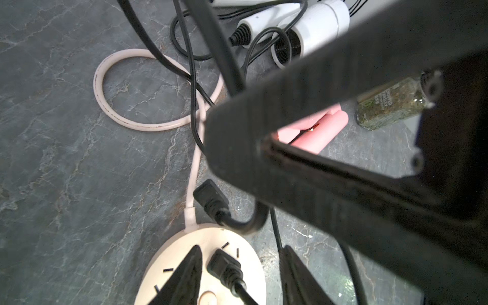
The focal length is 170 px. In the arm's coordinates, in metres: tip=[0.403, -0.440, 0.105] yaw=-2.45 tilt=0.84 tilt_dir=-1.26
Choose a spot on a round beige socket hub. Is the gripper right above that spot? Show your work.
Round beige socket hub: at (174, 256)
Spot straight below the gripper: (214, 235)
Offset right in the image ≈ -0.033 m
Offset up in the image ≈ -0.013 m
Image right, in the arm's axes = (cos(yaw), sin(yaw)) = (cos(-2.45), sin(-2.45)) = (-0.770, -0.638)
Image up, in the arm's axes = (-sin(yaw), cos(yaw)) = (0.638, -0.770)
Move = offset right × image right + offset up × image up = -0.033 × (-0.770, -0.638) + (-0.013) × (0.638, -0.770) = (0.017, 0.031) m
Goal = tip + move = (0.403, -0.440) + (0.017, 0.031) = (0.420, -0.409) m
Distance to move = √(0.017² + 0.031²) = 0.035 m
Lined up (within 0.02 m)? 0.035 ≥ 0.02, so no
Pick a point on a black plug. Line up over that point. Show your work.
Black plug: at (224, 265)
Spot straight below the gripper: (214, 235)
Offset right in the image ≈ 0.005 m
Offset up in the image ≈ -0.019 m
Image right, in the arm's axes = (cos(yaw), sin(yaw)) = (cos(-2.45), sin(-2.45)) = (-0.770, -0.638)
Image up, in the arm's axes = (-sin(yaw), cos(yaw)) = (0.638, -0.770)
Move = offset right × image right + offset up × image up = 0.005 × (-0.770, -0.638) + (-0.019) × (0.638, -0.770) = (-0.016, 0.011) m
Goal = tip + move = (0.403, -0.440) + (-0.016, 0.011) = (0.387, -0.429) m
Distance to move = √((-0.016)² + 0.011²) = 0.019 m
Lined up before moving (within 0.02 m)? 0.019 < 0.02, so yes
